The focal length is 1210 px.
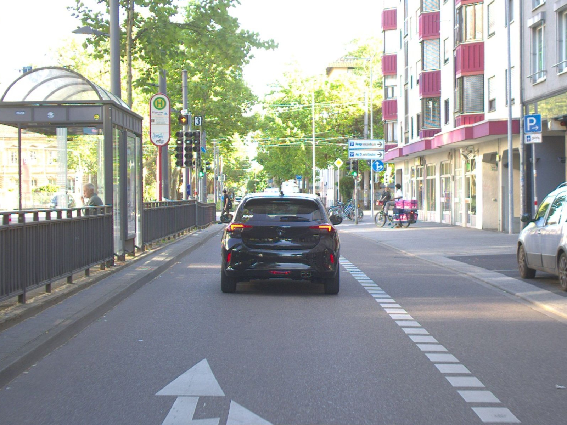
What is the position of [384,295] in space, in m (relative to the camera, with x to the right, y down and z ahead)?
(1.42, 1.15, 17.04)

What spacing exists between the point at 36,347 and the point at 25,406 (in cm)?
197

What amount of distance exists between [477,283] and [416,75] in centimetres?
5294

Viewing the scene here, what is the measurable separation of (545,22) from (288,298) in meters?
24.1

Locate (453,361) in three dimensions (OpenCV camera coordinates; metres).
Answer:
(1.51, 1.31, 10.72)

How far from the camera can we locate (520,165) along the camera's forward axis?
39.6m

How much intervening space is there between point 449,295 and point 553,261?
276cm

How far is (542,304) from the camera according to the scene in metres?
16.1

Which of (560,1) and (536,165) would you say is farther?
(536,165)

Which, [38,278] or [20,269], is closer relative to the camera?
[20,269]

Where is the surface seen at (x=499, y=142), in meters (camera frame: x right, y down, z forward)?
(8.14, -2.62, 45.75)

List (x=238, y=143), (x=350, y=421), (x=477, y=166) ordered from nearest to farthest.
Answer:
(x=350, y=421)
(x=477, y=166)
(x=238, y=143)

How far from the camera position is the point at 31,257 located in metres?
12.8

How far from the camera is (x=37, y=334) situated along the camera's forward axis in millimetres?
10997

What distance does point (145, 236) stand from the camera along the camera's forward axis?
22.4m

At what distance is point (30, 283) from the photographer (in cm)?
1269

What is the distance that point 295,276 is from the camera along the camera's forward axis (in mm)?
16526

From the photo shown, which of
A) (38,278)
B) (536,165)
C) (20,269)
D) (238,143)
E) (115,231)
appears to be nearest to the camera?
(20,269)

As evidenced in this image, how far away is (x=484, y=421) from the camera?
8056 millimetres

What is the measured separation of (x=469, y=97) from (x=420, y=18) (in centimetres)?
1622

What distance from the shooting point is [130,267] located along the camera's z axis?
19.2 metres

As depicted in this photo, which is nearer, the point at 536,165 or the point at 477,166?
the point at 536,165

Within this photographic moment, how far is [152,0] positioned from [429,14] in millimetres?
41209
